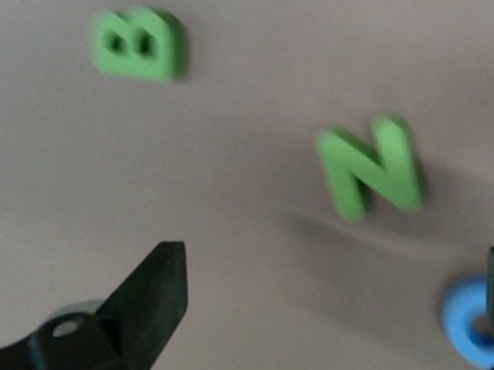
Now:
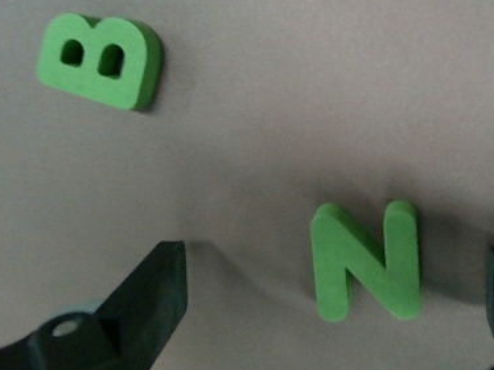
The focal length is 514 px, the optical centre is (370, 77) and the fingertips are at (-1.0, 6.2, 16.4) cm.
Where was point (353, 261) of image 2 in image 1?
[357, 168]
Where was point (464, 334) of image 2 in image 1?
[468, 221]
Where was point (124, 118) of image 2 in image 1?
[162, 89]
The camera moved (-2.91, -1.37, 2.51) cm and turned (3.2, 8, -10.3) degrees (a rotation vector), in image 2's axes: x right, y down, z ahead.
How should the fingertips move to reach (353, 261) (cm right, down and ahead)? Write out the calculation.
In image 1: (357, 168)
Lens distortion: small
With the camera's turn undone = (357, 168) rotated by (-3.2, -8, 10.3) degrees = (265, 189)
Shift in x = 265 - 353 = -88 px
Pixels from centre = 265 - 370 = -105 px
Depth = (focal length * move right - pixels from centre * move ahead) / shift = (514 * (-2.91) - (-105) * 2.51) / (-88) = (-1495.74 - (-263.55)) / (-88) = -1232.19 / (-88) = 14.0 cm
Right of the camera = (x - centre x) * depth / focal length = (353 - 370) * 14.0 / 514 = -0.5 cm
Down from the camera = (y - centre y) * depth / focal length = (261 - 77) * 14.0 / 514 = 5.0 cm
Offset = (right, down, depth) - fingertips = (-0.5, 5.0, 14.0) - (-1.0, 6.2, 16.4) = (0.5, -1.2, -2.4) cm
Would closing now pinch that exact spot? maybe
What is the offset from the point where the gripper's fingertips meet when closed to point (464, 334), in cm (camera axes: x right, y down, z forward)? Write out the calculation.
In image 1: (468, 221)
Lens distortion: small
With the camera's turn undone = (468, 221) rotated by (-3.2, -8, 10.3) degrees = (367, 259)
Shift in x = 367 - 464 = -97 px
Pixels from centre = 367 - 370 = -3 px
Depth = (focal length * move right - pixels from centre * move ahead) / shift = (514 * (-2.91) - (-3) * 2.51) / (-97) = (-1495.74 - (-7.53)) / (-97) = -1488.21 / (-97) = 15.3 cm
Right of the camera = (x - centre x) * depth / focal length = (464 - 370) * 15.3 / 514 = 2.8 cm
Down from the camera = (y - centre y) * depth / focal length = (334 - 77) * 15.3 / 514 = 7.7 cm
Offset = (right, down, depth) - fingertips = (2.8, 7.7, 15.3) - (-1.0, 6.2, 16.4) = (3.8, 1.5, -1.1) cm
Would closing now pinch that exact spot? maybe
